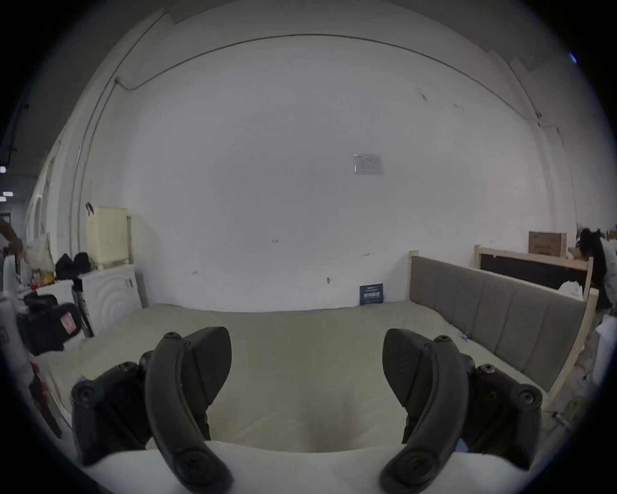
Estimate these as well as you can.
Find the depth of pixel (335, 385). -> 48.5 cm
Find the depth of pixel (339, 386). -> 47.6 cm
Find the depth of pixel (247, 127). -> 113.0 cm
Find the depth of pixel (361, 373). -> 52.2 cm
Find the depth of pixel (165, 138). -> 110.8 cm
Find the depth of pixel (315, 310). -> 115.4 cm
